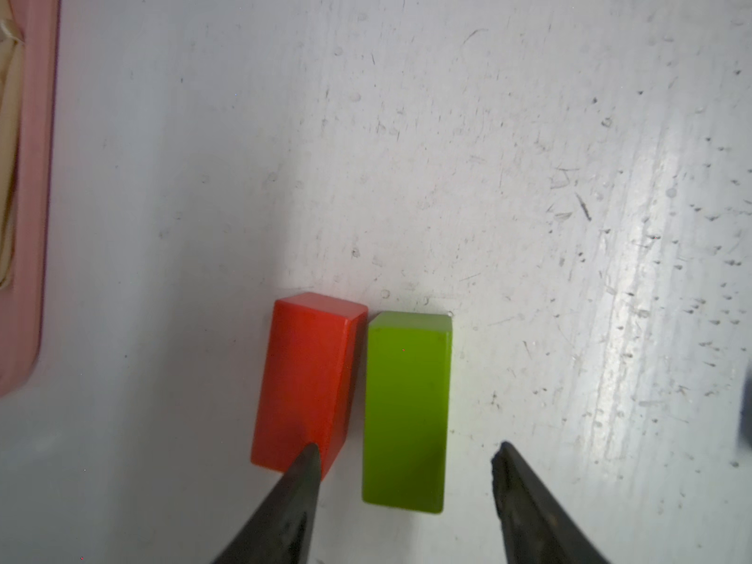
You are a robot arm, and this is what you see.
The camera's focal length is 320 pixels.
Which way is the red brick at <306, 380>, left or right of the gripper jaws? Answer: Left.
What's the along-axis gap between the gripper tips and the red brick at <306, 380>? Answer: Around 24 mm forward.
